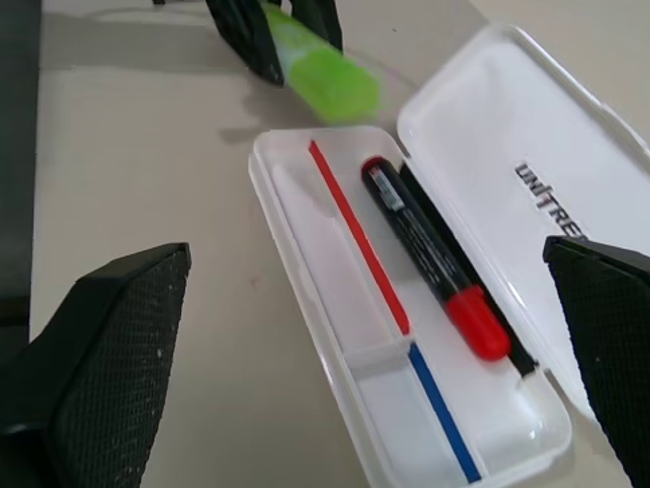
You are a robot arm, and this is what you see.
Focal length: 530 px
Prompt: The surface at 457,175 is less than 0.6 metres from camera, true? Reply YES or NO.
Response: YES

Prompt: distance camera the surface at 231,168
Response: 0.293 metres

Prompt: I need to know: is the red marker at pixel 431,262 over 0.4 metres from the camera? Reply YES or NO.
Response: NO

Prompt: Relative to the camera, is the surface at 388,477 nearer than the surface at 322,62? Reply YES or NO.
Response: YES

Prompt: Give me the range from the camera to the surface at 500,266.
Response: 0.263 metres

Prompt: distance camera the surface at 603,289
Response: 0.083 metres

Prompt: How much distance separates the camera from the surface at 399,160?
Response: 0.305 metres

